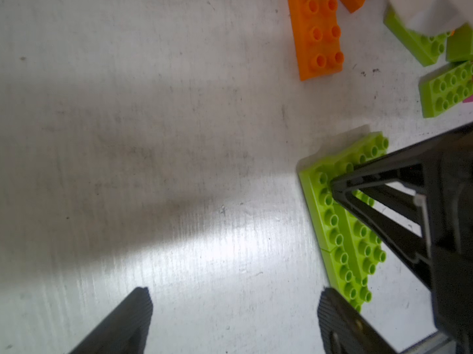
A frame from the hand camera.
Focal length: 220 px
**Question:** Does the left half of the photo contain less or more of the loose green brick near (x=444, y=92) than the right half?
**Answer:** less

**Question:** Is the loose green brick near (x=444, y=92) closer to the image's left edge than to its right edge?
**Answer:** no

